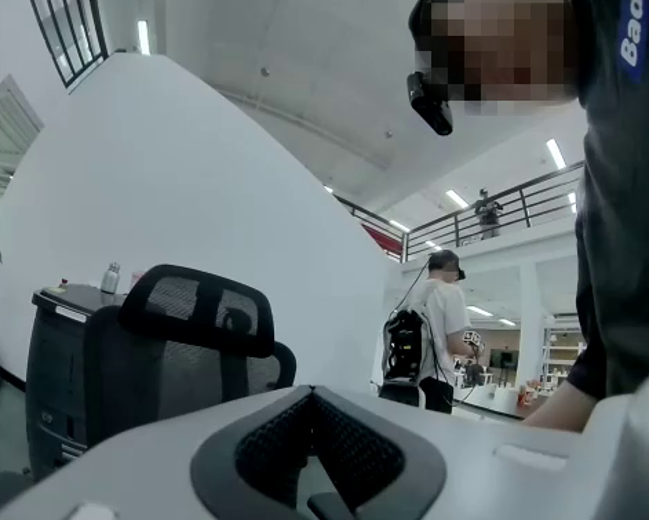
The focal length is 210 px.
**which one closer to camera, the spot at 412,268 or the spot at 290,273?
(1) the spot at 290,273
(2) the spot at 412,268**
1

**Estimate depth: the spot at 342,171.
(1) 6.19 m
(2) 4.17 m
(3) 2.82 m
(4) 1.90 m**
1

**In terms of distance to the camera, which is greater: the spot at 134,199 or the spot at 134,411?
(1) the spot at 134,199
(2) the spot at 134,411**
1

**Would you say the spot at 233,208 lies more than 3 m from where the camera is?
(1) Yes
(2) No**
2

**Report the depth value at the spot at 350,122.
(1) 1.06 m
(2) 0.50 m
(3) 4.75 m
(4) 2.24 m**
3

